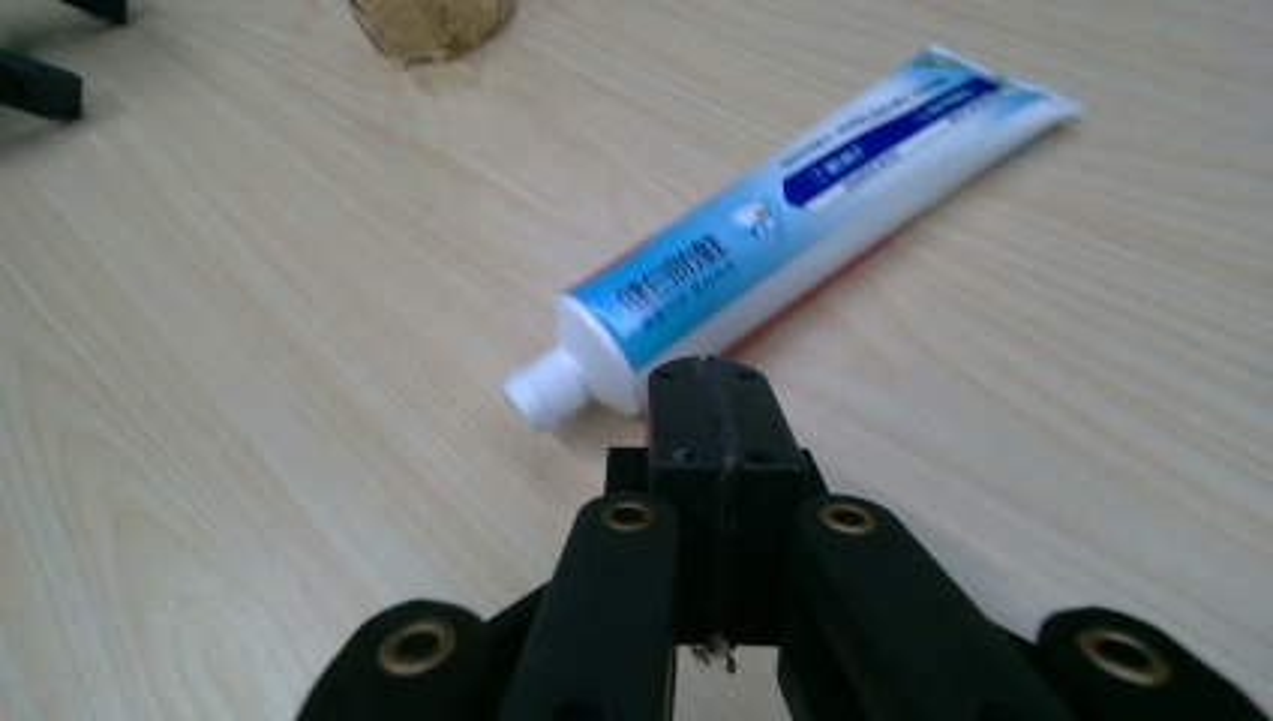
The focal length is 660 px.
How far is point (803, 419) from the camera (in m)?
0.178
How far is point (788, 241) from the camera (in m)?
0.175
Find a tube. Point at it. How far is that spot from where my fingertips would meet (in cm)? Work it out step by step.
Where the fingertips would meet: pixel (687, 398), depth: about 11.2 cm
Tube: pixel (677, 298), depth: about 16.4 cm
Forward = object depth - fingertip depth = 16.4 - 11.2 = 5.2 cm
Right of the fingertips: about 0.2 cm
Down from the fingertips: about -2.2 cm
Distance = sqrt(forward^2 + right^2 + down^2) = sqrt(5.2^2 + 0.2^2 + (-2.2)^2) = 5.6 cm
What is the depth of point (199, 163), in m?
0.273
